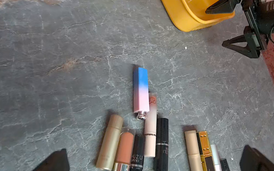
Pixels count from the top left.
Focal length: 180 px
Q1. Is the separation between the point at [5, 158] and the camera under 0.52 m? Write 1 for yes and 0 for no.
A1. 1

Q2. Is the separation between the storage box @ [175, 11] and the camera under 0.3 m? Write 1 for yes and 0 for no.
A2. 0

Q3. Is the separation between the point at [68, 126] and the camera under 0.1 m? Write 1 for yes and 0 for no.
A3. 0

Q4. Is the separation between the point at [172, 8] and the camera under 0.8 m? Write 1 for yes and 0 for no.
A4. 1

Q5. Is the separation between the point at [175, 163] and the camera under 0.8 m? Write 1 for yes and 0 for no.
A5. 1

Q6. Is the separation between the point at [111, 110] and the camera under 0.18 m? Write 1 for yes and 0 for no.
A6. 0

